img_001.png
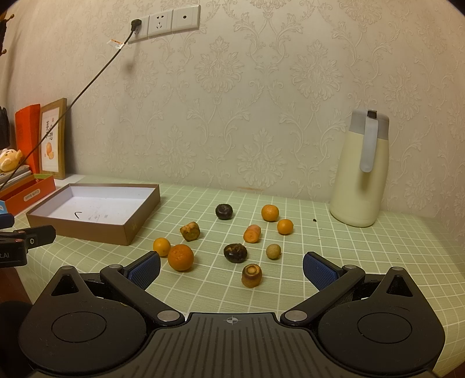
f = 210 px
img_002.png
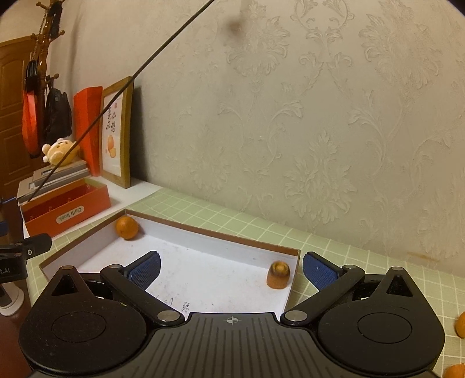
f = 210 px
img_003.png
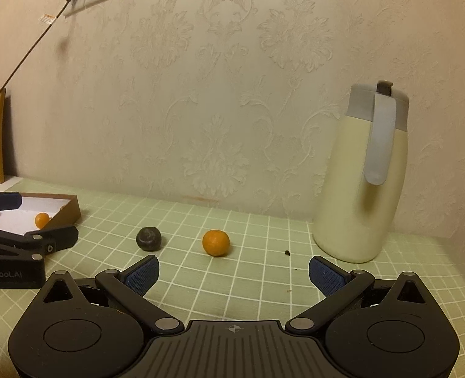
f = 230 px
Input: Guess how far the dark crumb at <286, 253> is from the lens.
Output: 0.348 meters.
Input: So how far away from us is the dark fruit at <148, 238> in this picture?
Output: 0.324 meters.
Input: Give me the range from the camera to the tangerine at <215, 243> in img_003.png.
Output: 0.320 meters.
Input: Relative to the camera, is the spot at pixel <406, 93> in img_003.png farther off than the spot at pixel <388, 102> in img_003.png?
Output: Yes.
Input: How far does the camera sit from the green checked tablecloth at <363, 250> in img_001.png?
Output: 0.387 meters.
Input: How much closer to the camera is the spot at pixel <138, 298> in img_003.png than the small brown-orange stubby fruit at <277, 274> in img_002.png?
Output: 0.195 meters.
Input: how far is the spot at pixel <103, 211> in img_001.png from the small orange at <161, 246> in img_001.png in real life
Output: 0.263 meters.
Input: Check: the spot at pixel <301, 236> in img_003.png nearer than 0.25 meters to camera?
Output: No.
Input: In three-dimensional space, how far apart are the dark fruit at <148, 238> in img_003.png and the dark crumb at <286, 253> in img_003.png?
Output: 0.216 meters.
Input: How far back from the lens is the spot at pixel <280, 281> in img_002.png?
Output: 0.263 meters.
